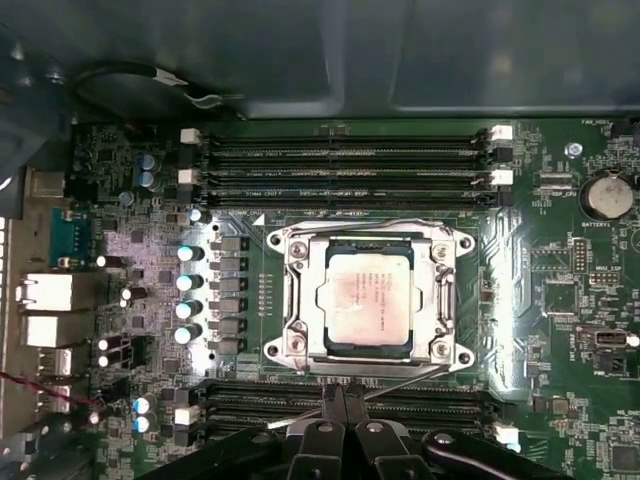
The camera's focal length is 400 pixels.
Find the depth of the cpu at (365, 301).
19.2 cm
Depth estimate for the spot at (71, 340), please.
19.3 cm
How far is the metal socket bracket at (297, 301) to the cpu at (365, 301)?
3.4 cm
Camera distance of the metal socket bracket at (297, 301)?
19.7 cm
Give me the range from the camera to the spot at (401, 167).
19.9 cm
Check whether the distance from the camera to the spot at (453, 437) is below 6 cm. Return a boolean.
false
